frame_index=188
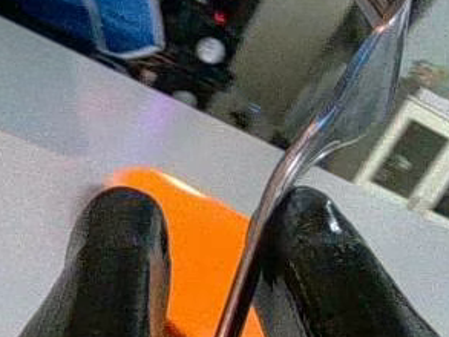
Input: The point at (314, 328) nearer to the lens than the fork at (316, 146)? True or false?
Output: true
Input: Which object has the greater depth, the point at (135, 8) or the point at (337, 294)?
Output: the point at (135, 8)
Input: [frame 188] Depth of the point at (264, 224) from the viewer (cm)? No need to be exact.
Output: 10 centimeters
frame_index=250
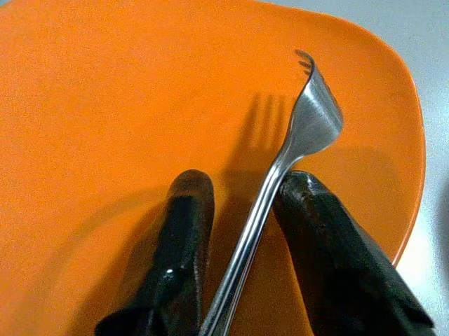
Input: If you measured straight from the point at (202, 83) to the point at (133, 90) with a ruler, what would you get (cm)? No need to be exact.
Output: 4 centimeters
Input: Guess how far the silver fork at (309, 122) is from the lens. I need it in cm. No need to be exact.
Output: 11 centimeters
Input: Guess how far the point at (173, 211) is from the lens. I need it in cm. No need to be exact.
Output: 7 centimeters
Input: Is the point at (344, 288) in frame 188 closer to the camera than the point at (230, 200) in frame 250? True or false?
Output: true
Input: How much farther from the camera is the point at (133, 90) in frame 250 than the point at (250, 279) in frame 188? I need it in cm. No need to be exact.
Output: 5 centimeters
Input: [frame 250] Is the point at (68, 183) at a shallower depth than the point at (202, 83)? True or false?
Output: true
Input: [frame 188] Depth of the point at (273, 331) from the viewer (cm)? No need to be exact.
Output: 9 centimeters
